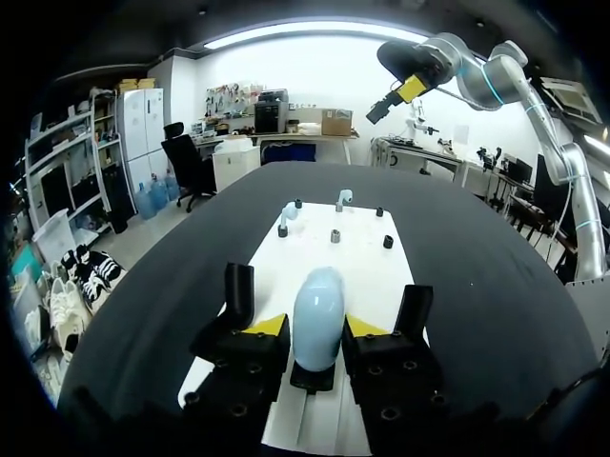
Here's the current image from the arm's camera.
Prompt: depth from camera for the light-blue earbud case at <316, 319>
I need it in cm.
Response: 8.4 centimetres

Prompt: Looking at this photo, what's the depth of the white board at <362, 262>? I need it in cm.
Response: 19.6 centimetres

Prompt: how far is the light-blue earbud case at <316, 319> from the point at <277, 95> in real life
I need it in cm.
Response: 290.4 centimetres

